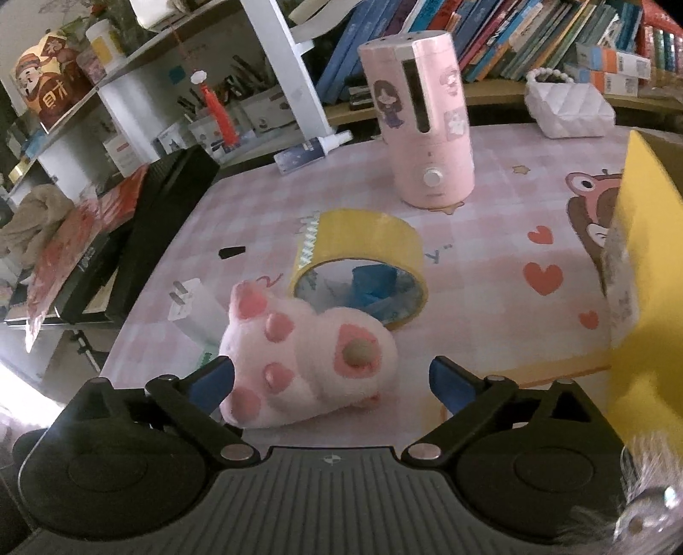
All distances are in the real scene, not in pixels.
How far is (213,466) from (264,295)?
134mm

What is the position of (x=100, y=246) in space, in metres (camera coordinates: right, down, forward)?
(-0.362, -0.059, 0.410)

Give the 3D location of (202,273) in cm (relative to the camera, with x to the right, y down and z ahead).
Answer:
(-15.0, -1.1, 35.6)

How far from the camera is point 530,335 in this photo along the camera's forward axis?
0.605 ft

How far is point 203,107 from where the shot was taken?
0.616 m

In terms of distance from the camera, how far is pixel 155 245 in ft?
1.384

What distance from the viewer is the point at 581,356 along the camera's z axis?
6.24 inches

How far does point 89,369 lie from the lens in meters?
1.139

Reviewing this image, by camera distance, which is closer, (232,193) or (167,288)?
(167,288)

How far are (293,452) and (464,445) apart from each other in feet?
0.123

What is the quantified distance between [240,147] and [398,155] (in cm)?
41.8

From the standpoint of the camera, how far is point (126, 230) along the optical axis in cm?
43.7

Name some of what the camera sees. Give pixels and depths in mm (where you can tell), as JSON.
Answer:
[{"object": "yellow tape roll", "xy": [363, 252], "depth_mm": 177}, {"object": "plush paw", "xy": [307, 354], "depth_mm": 162}, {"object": "spray bottle", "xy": [312, 150], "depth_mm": 430}, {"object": "yellow cardboard box", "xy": [645, 278]}, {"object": "pink humidifier", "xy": [418, 120], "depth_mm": 226}]

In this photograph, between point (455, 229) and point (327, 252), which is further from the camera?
point (455, 229)

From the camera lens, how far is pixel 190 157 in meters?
0.510

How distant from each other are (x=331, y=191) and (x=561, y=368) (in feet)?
1.010

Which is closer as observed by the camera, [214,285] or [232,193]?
[214,285]

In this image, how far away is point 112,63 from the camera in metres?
0.414
